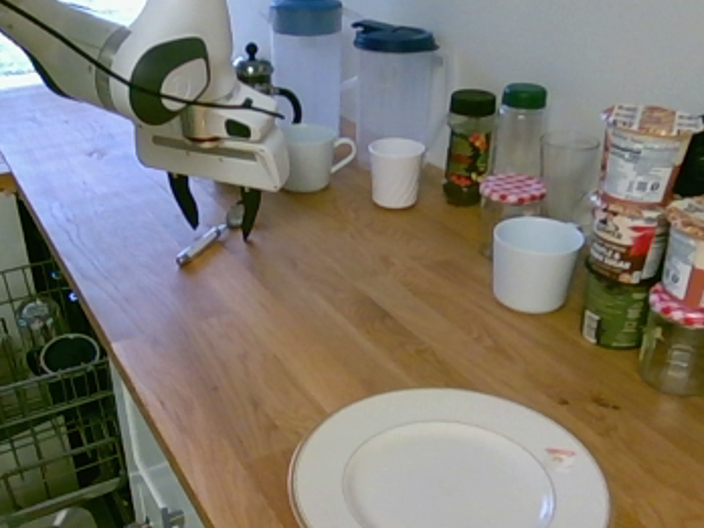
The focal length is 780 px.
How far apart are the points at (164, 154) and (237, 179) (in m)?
0.101
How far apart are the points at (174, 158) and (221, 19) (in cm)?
20.4
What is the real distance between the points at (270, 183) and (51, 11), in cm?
30.1
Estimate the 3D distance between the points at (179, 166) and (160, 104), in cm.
19.8
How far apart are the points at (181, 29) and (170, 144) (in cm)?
19.4
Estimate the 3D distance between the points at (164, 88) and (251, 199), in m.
0.231
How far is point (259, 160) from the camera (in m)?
0.934
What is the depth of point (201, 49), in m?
0.806
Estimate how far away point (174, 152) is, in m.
0.974
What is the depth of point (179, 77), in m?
0.793
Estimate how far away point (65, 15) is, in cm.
80.3
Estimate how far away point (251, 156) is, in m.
0.938
